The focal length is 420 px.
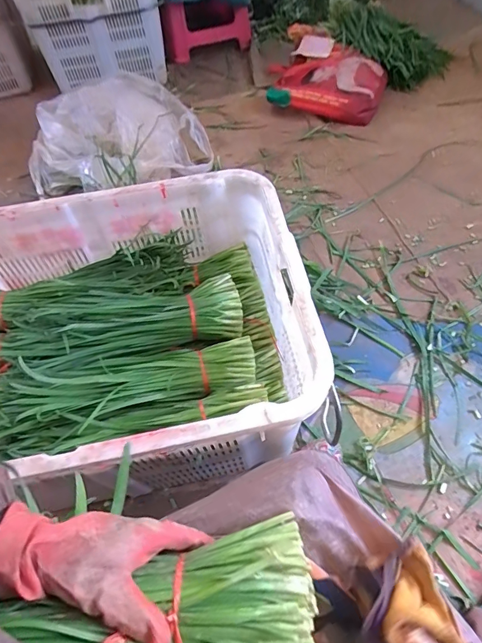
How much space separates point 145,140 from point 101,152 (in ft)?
0.475

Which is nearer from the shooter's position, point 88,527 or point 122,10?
point 88,527

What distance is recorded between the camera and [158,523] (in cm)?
33.1

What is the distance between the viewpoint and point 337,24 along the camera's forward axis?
1.631 meters

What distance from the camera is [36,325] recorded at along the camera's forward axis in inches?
28.77

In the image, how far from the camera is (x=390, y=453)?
82.2cm

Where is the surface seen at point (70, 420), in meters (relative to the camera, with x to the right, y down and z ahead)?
(-0.267, 0.155, 0.656)

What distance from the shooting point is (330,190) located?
1270 mm

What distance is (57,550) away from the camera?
0.289 m

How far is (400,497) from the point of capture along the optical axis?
77.4 cm

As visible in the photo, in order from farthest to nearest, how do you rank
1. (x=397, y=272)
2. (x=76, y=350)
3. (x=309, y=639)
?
1. (x=397, y=272)
2. (x=76, y=350)
3. (x=309, y=639)

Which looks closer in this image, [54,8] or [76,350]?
[76,350]

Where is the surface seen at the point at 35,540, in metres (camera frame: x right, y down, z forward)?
(-0.139, 0.149, 0.283)

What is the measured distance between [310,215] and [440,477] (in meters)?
0.767

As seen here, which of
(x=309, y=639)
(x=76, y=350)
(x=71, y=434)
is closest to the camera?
(x=309, y=639)

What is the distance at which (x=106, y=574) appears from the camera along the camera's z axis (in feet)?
0.939

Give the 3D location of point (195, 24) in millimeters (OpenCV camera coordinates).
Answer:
(-179, -1166, 1688)

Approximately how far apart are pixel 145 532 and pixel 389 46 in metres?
1.653

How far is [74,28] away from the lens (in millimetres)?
1478

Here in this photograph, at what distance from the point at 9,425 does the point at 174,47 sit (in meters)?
1.591

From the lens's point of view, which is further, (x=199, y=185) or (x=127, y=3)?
(x=127, y=3)

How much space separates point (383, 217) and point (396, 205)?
64mm

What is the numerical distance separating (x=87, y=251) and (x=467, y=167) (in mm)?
1178
